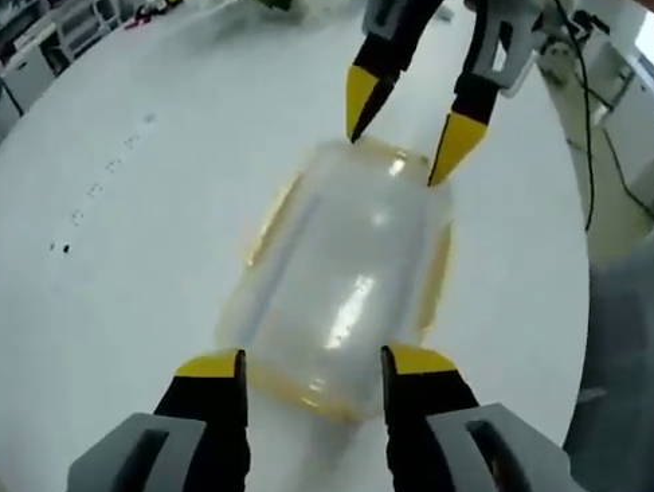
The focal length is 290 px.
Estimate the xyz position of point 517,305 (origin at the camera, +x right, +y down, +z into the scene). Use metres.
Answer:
(0.182, 0.062, 0.225)

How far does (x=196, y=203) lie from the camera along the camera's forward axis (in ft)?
0.847

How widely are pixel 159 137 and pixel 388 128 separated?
0.932 ft

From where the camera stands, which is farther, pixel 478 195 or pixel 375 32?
pixel 478 195

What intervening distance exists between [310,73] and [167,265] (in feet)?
1.018

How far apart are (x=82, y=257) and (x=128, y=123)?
208mm

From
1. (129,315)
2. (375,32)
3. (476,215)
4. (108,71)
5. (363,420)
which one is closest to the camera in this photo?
(375,32)

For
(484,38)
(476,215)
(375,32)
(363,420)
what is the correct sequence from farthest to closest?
(476,215) → (363,420) → (375,32) → (484,38)

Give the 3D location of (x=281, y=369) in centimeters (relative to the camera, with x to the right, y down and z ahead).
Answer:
(-3.4, 9.5, 20.4)

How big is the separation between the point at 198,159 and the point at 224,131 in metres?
0.048

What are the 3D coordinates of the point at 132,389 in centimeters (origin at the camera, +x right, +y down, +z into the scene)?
(-16.7, 13.2, 18.4)

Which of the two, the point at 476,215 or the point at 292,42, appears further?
the point at 292,42

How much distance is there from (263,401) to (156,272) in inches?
5.82

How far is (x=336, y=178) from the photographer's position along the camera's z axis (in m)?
0.274

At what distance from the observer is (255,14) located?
449 mm

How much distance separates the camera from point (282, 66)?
1.157ft

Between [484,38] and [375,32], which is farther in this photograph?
[375,32]

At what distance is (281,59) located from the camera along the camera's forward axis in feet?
1.185

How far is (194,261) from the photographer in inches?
9.25

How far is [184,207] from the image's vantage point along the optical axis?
25.6cm

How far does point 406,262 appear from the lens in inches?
9.50

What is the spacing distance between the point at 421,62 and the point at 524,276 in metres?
0.357

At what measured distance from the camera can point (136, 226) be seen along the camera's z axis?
0.245m
